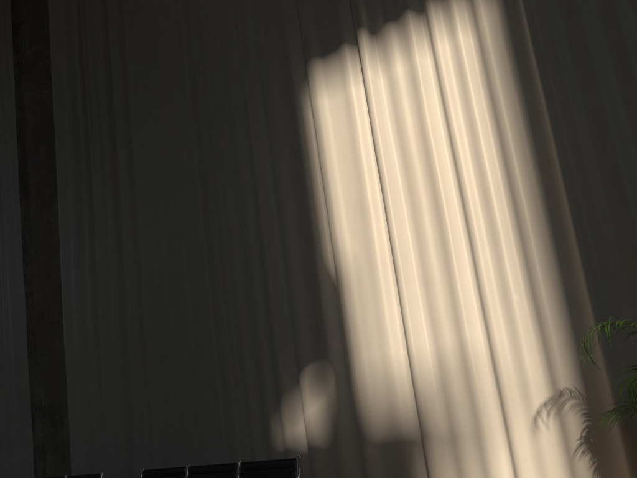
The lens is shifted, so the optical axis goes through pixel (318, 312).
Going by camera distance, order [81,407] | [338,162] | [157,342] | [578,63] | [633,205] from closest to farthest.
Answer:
[633,205] → [578,63] → [338,162] → [157,342] → [81,407]

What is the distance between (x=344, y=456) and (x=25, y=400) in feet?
16.8

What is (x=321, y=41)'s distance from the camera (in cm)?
524

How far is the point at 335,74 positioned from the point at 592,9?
2167mm

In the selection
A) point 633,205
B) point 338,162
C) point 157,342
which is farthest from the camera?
point 157,342

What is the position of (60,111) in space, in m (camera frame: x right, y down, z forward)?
(-3.56, -2.78, 7.54)

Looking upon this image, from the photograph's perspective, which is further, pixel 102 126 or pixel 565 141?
pixel 102 126

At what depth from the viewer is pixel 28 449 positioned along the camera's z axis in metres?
7.44

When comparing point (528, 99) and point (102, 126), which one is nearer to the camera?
point (528, 99)

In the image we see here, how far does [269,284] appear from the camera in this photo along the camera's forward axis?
17.4ft

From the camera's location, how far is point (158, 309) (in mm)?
6180

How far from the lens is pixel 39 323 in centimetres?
774

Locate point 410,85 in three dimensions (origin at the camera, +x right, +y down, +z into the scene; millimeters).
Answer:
(791, -1959, 4712)

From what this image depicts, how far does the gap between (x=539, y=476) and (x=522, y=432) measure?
12.6 inches

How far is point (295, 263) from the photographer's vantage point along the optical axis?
5.19 metres

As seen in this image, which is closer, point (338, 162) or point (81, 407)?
point (338, 162)

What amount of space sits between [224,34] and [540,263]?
4176mm

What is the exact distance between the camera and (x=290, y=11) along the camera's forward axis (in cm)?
549

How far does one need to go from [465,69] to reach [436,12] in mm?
621

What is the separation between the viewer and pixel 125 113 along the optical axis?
672 cm

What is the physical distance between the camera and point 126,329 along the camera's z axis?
257 inches

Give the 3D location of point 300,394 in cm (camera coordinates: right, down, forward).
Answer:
(-16, 75, 505)

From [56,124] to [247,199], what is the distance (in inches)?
149
